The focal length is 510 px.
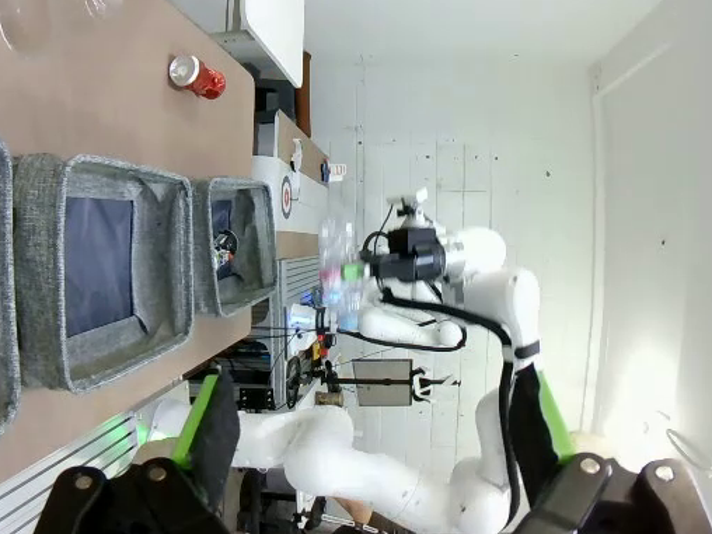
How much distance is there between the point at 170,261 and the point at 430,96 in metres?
3.29

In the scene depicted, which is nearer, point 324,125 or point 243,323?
point 243,323

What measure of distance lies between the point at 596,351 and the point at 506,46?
2291 millimetres

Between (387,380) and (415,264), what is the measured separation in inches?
82.72

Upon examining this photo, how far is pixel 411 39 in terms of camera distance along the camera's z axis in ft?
10.66

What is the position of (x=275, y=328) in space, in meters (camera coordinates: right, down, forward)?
(-0.328, 0.253, 2.054)

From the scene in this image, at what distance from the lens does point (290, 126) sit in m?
2.18

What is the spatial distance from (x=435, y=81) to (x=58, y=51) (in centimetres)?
345.7

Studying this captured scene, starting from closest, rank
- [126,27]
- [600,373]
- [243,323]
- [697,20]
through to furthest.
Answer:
[126,27], [243,323], [697,20], [600,373]

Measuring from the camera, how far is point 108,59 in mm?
548

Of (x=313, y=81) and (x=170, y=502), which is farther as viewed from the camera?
(x=313, y=81)

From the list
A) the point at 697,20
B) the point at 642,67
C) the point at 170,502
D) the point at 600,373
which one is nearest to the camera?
the point at 170,502

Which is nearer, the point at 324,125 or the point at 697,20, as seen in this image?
the point at 697,20

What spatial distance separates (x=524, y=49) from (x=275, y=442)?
328.6 centimetres

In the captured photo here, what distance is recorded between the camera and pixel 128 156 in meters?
0.62

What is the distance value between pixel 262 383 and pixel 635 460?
7.327ft

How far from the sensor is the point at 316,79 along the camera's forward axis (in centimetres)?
367.8

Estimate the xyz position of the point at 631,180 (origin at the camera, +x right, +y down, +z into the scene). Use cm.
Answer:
(177.8, -54.6, 292.1)

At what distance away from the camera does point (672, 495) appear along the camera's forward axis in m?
0.08

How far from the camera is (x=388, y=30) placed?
3.10 metres

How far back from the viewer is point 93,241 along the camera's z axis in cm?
54.3

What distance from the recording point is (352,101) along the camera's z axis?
3.65 metres

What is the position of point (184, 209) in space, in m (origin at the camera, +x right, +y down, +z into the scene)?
(-0.229, -0.076, 0.649)
